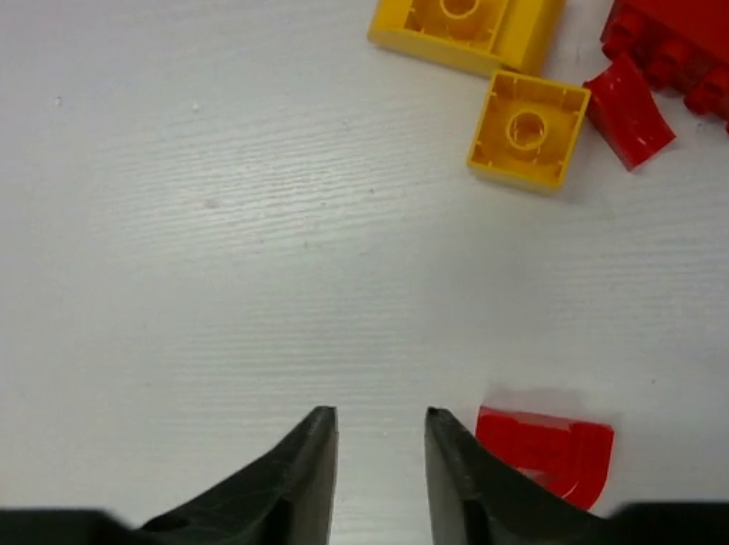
Question: If the small red lego @ (623, 113) is the target, which direction of camera turn would worsen the aim, right or left?
Answer: left

Question: To approach the yellow square brick @ (532, 120), should a gripper at the image's centre head left or right in the picture?
Answer: right

Question: Which word, left or right, makes 'the small red lego @ (623, 113) is not to the ___ of the gripper' true from the camera's view?
Answer: left

